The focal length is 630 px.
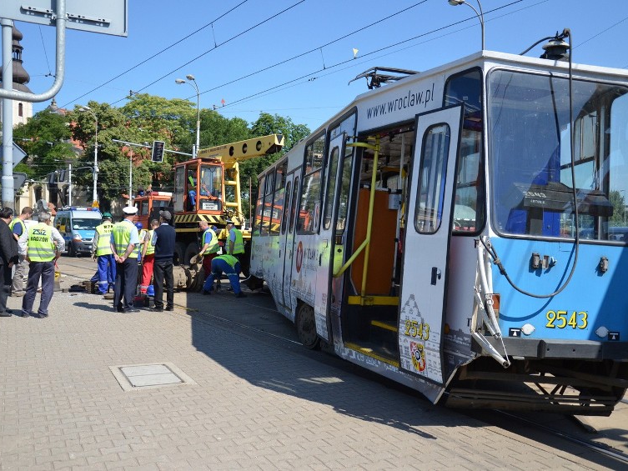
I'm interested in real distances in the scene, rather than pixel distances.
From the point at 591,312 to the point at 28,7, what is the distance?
17.8 ft

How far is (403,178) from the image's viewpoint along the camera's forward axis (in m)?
7.88

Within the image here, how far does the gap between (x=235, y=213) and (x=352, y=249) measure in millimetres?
14094

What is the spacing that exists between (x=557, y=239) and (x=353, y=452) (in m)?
2.47

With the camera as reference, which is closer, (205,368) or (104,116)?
(205,368)

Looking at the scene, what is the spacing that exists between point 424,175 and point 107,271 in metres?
10.6

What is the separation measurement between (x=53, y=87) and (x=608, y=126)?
4908 mm

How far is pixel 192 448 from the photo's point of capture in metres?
4.98

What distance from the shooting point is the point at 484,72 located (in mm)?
5341

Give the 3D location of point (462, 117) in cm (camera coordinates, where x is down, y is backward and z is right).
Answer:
(-101, -540, 128)

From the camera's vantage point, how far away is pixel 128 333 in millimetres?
9936

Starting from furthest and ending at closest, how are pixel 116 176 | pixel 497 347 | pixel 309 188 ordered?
pixel 116 176
pixel 309 188
pixel 497 347

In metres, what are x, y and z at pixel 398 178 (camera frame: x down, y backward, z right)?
(-0.78, -8.57, 1.15)

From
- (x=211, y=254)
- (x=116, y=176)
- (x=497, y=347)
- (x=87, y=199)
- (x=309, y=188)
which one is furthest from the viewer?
(x=87, y=199)

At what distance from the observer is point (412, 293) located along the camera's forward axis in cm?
590

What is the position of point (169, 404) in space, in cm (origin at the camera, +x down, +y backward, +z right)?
(166, -616, -142)

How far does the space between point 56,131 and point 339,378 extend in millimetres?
50112

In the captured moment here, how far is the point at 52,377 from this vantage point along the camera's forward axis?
7.10 m

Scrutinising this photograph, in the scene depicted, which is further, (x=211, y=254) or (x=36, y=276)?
(x=211, y=254)

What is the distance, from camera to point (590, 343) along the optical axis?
530 centimetres

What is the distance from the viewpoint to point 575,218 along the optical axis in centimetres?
545

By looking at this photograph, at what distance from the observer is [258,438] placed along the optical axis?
17.2ft

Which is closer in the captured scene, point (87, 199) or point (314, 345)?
point (314, 345)
